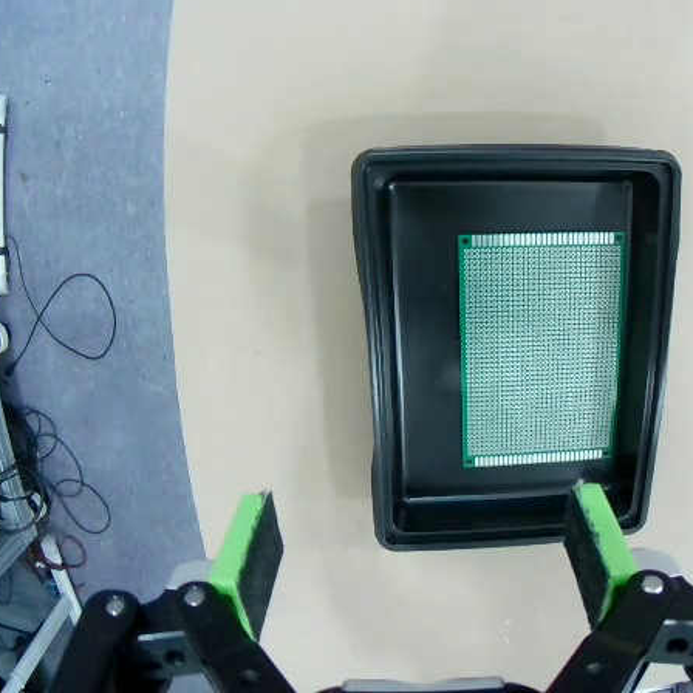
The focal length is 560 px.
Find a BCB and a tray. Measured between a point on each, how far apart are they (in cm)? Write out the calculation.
BCB: at (540, 351), depth ≈ 26.4 cm
Tray: at (375, 337), depth ≈ 23.1 cm
Difference in the image plane ≈ 7.7 cm
Depth difference = 26.4 - 23.1 = 3.3 cm
Distance = sqrt(difference in the image plane^2 + depth difference^2) = sqrt(7.7^2 + 3.3^2) = 8.4 cm
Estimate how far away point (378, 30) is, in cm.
22.4
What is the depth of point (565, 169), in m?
0.220
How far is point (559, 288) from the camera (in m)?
0.256
